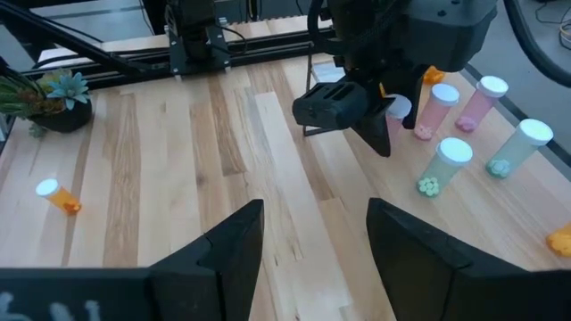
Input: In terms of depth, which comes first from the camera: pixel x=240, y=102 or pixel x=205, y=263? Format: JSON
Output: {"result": "pixel x=205, y=263"}
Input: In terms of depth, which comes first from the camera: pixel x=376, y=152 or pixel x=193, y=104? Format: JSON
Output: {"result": "pixel x=376, y=152"}
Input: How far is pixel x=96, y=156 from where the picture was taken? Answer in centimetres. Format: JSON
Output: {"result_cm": 49.4}
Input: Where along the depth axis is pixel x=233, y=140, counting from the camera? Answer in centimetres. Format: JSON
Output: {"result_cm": 51.9}
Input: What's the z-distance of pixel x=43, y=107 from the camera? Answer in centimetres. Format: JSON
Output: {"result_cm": 46.4}
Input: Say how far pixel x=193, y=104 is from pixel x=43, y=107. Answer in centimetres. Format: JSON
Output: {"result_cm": 23.6}
